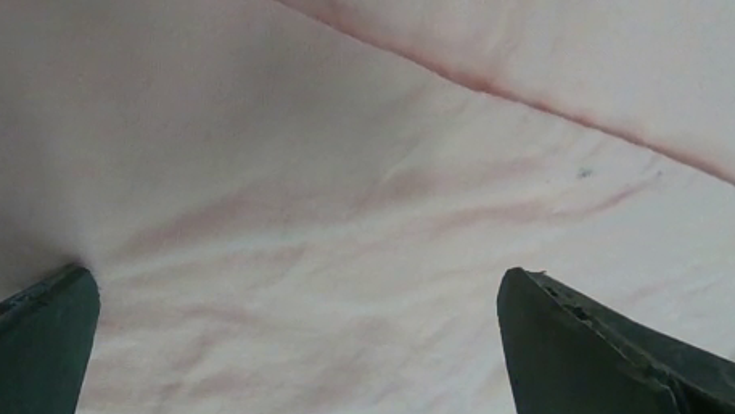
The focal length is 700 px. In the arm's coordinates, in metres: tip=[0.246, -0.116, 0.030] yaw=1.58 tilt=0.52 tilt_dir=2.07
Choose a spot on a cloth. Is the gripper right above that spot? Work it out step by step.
Cloth: at (311, 126)
Spot straight below the gripper: (265, 225)
Offset right in the image ≈ 0.011 m
Offset up in the image ≈ 0.024 m
Image right, in the arm's axes = (cos(yaw), sin(yaw)) = (cos(1.58), sin(1.58)) = (-0.009, 1.000)
Image up, in the arm's axes = (-sin(yaw), cos(yaw)) = (-1.000, -0.009)
Move = offset right × image right + offset up × image up = 0.011 × (-0.009, 1.000) + 0.024 × (-1.000, -0.009) = (-0.024, 0.011) m
Goal = tip + move = (0.246, -0.116) + (-0.024, 0.011) = (0.222, -0.105) m
Distance to move = √((-0.024)² + 0.011²) = 0.026 m
Lined up (within 0.02 m)? 0.026 ≥ 0.02, so no
